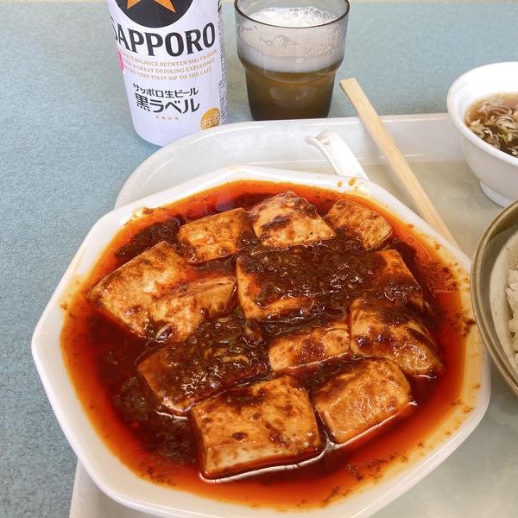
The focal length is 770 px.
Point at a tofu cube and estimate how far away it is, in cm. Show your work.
Position in the image: (255, 427)
Edges: (200, 441), (314, 415)
Apparent size = √((314 - 200)² + (441 - 415)²) = 117 px
Actual size ≈ 4.7 cm
Distance = focal length · actual size / apparent size = 770 · 4.7 / 117 = 30.9 cm
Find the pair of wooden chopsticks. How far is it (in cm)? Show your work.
Position in the image: (394, 157)
Edges: (345, 79), (454, 245)
Apparent size = √((454 - 345)² + (245 - 79)²) = 199 px
Actual size ≈ 11.1 cm
Distance = focal length · actual size / apparent size = 770 · 11.1 / 199 = 42.9 cm
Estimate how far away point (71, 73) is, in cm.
50.8
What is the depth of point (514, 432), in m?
0.338
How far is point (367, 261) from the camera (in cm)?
37.0
